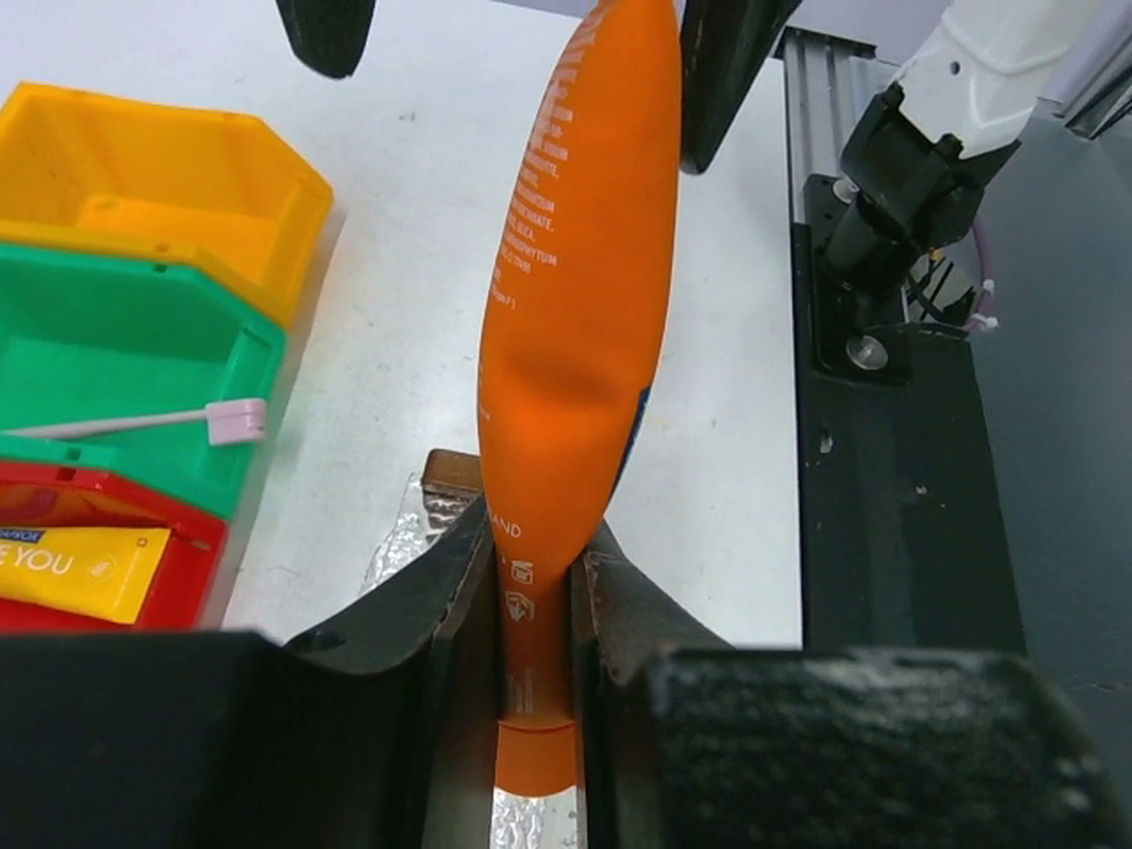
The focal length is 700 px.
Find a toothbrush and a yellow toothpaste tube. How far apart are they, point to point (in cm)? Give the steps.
Toothbrush: pixel (237, 423), depth ≈ 35.1 cm
Yellow toothpaste tube: pixel (96, 573), depth ≈ 32.1 cm
Difference across the image ≈ 8.8 cm
Depth difference = 35.1 - 32.1 = 3.0 cm
Total distance = √(difference across the image² + depth difference²) = √(8.8² + 3.0²) = 9.3 cm
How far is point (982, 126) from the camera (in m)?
0.373
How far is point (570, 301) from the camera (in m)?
0.091
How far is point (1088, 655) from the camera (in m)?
0.412
